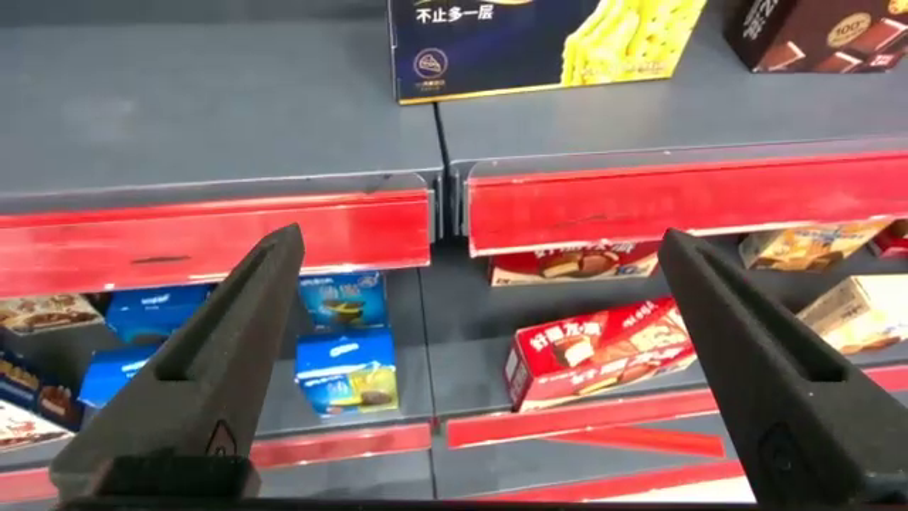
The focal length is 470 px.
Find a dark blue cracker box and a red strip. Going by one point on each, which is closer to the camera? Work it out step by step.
Dark blue cracker box: at (345, 361), depth ≈ 44.9 cm
Red strip: at (626, 437), depth ≈ 59.6 cm
Comparison: 44.9 < 59.6
Closer to the camera: dark blue cracker box
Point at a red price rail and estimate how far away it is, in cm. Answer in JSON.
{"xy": [720, 149], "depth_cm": 22.6}
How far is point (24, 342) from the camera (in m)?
0.565
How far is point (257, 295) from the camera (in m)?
0.095
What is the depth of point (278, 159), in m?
0.214
